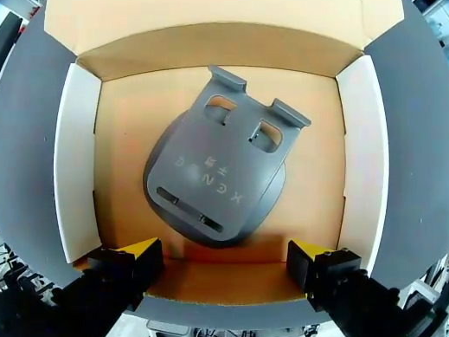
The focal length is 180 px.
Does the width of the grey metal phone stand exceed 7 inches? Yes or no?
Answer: No
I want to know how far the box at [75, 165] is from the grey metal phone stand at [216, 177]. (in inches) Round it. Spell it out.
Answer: Four inches
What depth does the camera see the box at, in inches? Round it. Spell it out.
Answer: Four inches
